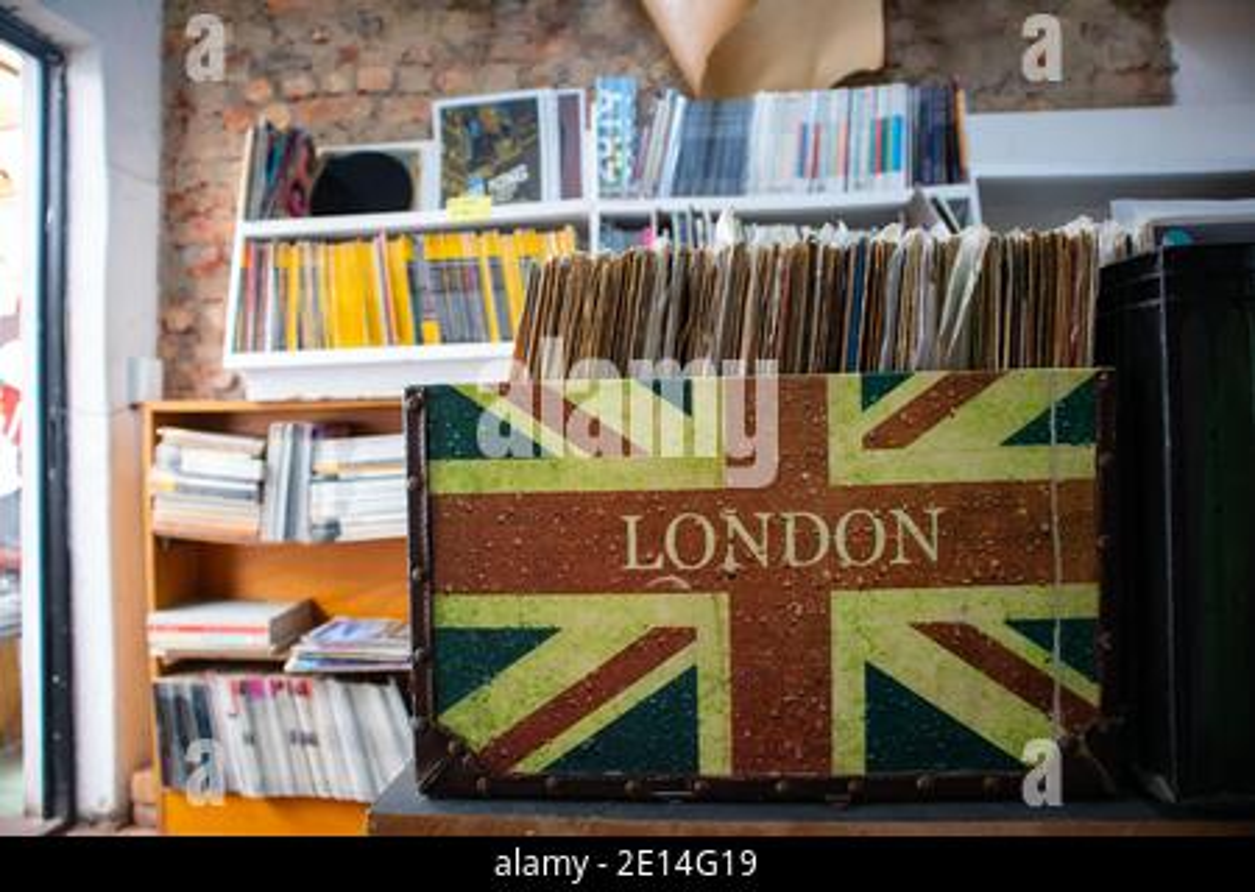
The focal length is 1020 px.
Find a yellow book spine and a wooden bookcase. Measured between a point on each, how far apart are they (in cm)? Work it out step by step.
Yellow book spine: pixel (402, 288), depth ≈ 226.2 cm
Wooden bookcase: pixel (271, 578), depth ≈ 249.0 cm
Difference across the image ≈ 76.5 cm
Depth difference = 249.0 - 226.2 = 22.8 cm
Straight-line distance = sqrt(difference across the image^2 + depth difference^2) = sqrt(76.5^2 + 22.8^2) = 79.8 cm
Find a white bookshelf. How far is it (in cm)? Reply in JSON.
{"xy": [497, 358], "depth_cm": 220.9}
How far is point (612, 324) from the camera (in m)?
1.03
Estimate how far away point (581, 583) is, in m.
0.97
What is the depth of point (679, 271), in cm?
103.2
